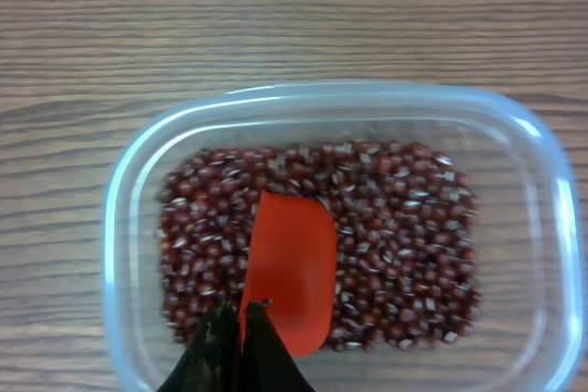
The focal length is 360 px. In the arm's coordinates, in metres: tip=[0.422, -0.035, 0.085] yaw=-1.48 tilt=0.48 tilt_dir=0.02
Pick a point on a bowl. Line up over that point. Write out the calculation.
Bowl: pixel (523, 352)
Going straight down, the gripper lands at: (240, 280)
Error right in the picture ≈ 0.150 m
Error up in the picture ≈ -0.043 m
Picture right, in the arm's axes = (cos(yaw), sin(yaw)) = (cos(-1.48), sin(-1.48)) = (0.091, -0.996)
Picture up, in the arm's axes = (-sin(yaw), cos(yaw)) = (0.996, 0.091)
Move = error right × picture right + error up × picture up = 0.150 × (0.091, -0.996) + (-0.043) × (0.996, 0.091) = (-0.029, -0.153) m
Target = tip + move = (0.422, -0.035) + (-0.029, -0.153) = (0.393, -0.188) m
Length of the move = √((-0.029)² + (-0.153)²) = 0.156 m
Already lined up (within 0.02 m)? 0.156 ≥ 0.02, so no
